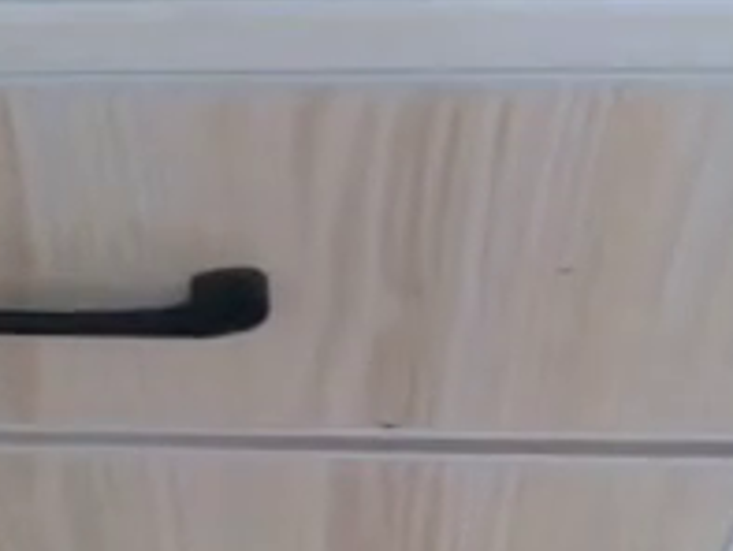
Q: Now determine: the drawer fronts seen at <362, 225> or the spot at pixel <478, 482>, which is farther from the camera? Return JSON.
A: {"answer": "spot at pixel <478, 482>"}
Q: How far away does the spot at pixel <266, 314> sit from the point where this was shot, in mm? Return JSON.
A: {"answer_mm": 344}
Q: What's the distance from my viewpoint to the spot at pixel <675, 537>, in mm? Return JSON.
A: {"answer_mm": 458}
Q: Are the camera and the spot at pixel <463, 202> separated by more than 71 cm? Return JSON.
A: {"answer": false}
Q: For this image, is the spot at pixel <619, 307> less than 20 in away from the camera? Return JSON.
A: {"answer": true}
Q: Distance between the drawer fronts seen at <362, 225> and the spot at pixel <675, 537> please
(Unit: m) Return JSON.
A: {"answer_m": 0.202}
